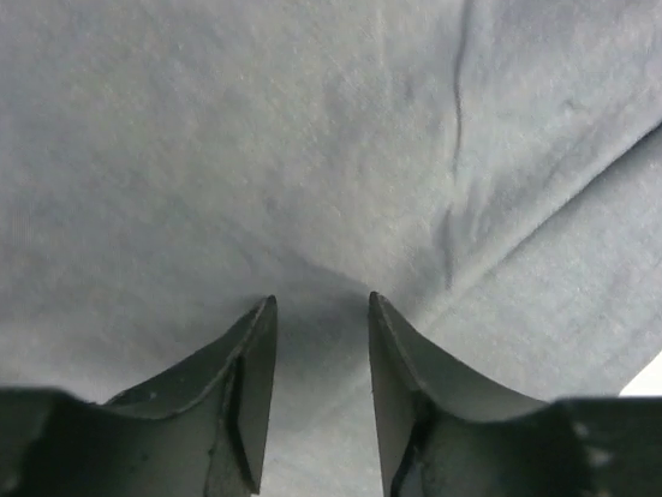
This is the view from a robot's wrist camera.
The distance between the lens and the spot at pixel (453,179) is 0.144 m.
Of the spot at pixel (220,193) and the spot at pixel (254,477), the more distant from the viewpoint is the spot at pixel (220,193).
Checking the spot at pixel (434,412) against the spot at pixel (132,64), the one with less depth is the spot at pixel (434,412).
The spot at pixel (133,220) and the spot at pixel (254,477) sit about 0.081 m from each other.
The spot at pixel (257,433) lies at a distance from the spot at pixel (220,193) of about 0.069 m.
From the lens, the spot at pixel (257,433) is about 0.098 m away.
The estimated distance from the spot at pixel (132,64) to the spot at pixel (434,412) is 0.111 m.
